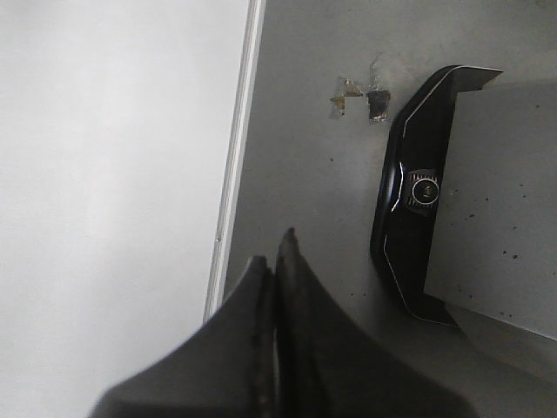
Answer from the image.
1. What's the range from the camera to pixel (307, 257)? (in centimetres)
~101.8 centimetres
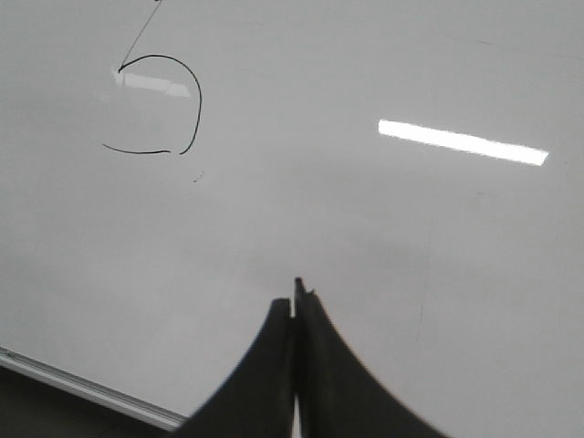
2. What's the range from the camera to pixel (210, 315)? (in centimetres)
~38.1 centimetres
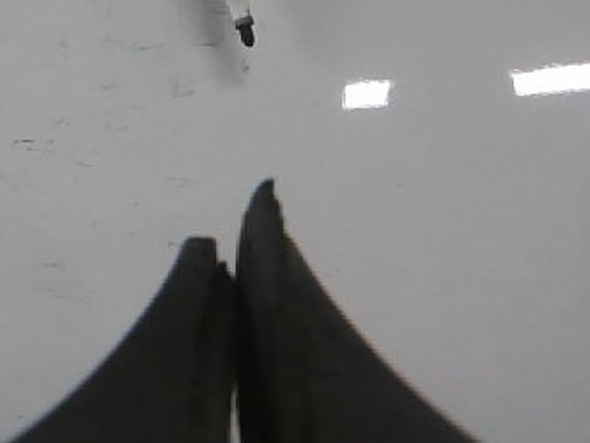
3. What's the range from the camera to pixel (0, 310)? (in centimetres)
~32.5 centimetres
